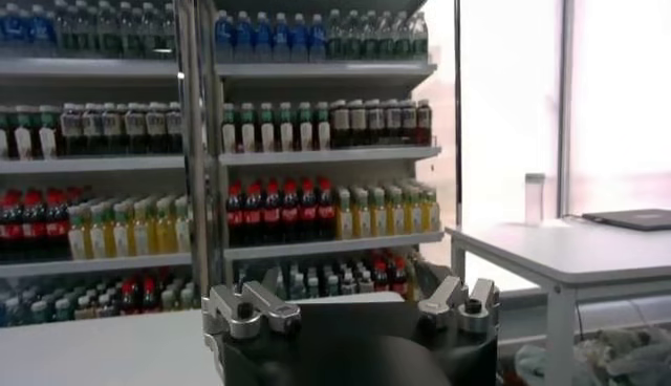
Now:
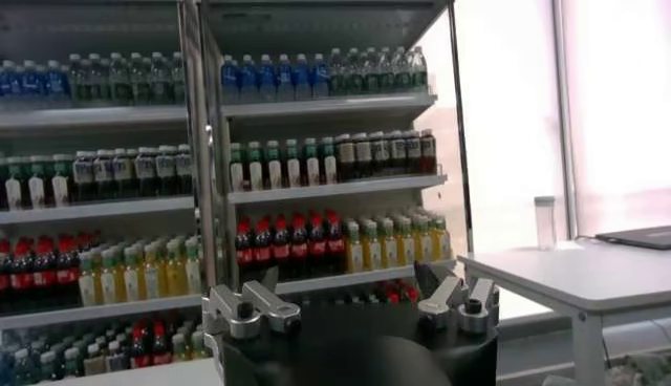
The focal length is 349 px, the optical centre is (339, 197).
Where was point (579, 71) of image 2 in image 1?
[585, 49]
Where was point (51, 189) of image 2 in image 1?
[39, 141]
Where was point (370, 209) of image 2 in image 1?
[362, 177]
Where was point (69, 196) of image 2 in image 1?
[57, 149]
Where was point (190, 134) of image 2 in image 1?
[181, 92]
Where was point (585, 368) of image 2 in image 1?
[556, 339]
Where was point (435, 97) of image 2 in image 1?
[434, 66]
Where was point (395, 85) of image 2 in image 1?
[395, 52]
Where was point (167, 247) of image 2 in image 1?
[157, 205]
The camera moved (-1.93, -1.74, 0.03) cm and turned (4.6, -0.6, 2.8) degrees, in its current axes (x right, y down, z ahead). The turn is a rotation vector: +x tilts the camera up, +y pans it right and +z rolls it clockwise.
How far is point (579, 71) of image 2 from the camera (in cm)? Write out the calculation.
In image 1: (585, 49)
Lens distortion: small
With the camera's turn undone = (585, 49) rotated by (-4.6, 0.6, -2.8) degrees = (576, 69)
Shift in x = 576 - 579 = -3 px, too small to triangulate
Depth ~ 211.8 cm
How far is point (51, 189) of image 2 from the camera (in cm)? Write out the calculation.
In image 1: (39, 141)
Lens distortion: small
With the camera's turn undone = (39, 141) rotated by (-4.6, 0.6, -2.8) degrees = (46, 184)
Shift in x = 46 - 51 = -5 px, too small to triangulate
Depth ~ 123.9 cm
